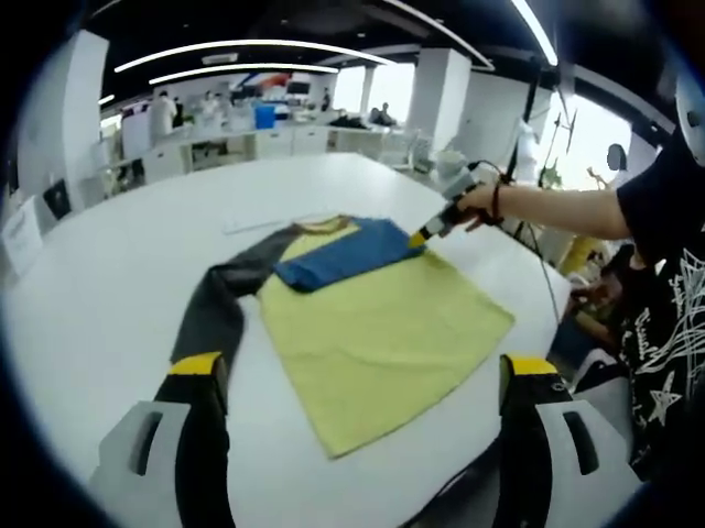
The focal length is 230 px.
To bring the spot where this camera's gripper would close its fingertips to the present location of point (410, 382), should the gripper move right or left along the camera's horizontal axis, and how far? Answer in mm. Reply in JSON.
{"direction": "right", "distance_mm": 62}

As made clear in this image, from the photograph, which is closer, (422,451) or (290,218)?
(422,451)

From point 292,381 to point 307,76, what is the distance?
7742mm

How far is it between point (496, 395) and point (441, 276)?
0.244 m

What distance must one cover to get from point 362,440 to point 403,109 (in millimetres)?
5991

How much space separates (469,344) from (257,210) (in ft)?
1.786

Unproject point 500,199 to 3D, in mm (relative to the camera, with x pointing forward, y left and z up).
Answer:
(322, -226, 98)

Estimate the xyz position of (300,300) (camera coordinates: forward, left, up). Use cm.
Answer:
(33.3, 9.0, -6.0)

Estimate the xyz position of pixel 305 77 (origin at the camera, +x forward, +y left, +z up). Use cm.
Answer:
(527.9, 166.1, 547.2)

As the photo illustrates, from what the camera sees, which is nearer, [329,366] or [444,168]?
[329,366]

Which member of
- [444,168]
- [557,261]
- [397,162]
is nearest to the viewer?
[444,168]

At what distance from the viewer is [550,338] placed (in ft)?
1.043

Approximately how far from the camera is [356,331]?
0.305m

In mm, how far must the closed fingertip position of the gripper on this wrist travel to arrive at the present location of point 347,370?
156

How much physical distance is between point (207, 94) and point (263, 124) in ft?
15.127

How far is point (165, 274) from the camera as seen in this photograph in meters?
0.318

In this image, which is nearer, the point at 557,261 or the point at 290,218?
the point at 290,218

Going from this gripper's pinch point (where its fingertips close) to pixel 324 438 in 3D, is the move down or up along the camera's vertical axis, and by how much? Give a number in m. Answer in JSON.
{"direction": "down", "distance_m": 0.132}

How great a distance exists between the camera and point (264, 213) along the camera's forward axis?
526mm

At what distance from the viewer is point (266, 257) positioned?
0.394 meters

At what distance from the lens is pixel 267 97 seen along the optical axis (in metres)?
4.823

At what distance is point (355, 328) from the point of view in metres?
0.309

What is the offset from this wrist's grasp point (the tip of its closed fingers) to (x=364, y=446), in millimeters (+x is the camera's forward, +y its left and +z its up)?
(59, -6, -140)

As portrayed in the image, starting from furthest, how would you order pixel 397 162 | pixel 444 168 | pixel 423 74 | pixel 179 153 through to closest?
pixel 423 74 → pixel 397 162 → pixel 179 153 → pixel 444 168

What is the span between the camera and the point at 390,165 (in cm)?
249.3

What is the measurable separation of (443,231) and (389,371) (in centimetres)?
27.5

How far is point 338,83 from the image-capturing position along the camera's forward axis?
5672 mm
